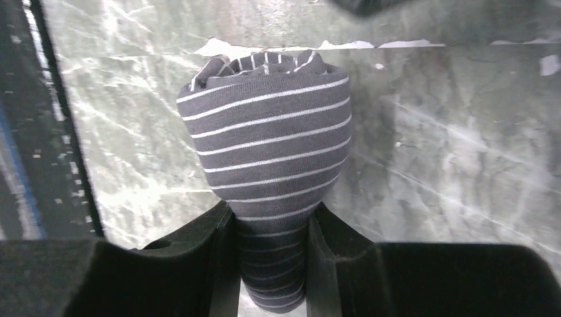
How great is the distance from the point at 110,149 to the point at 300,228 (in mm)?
161

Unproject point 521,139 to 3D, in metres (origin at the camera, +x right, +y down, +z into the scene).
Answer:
(0.097, -0.007, 0.117)

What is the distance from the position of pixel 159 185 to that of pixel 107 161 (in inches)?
1.68

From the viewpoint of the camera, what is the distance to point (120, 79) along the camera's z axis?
0.169 metres

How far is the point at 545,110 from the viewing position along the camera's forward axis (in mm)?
111

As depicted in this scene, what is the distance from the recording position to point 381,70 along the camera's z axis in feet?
0.408

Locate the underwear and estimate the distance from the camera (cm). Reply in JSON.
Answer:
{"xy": [271, 145], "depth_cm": 8.9}

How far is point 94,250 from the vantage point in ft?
0.107

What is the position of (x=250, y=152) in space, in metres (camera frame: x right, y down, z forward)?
(-0.011, -0.002, 0.090)

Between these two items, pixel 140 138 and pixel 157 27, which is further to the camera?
pixel 140 138

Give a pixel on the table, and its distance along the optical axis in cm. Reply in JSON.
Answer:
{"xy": [450, 132], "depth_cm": 12.4}

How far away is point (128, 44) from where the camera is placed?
16.0 cm

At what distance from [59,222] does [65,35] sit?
0.497 feet

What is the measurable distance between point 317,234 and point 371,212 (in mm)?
73

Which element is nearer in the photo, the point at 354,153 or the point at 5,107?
the point at 354,153

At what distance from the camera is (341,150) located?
0.321 feet

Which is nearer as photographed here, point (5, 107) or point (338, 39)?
point (338, 39)

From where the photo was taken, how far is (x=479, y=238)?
13.5cm

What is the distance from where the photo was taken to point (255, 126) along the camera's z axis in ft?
0.287
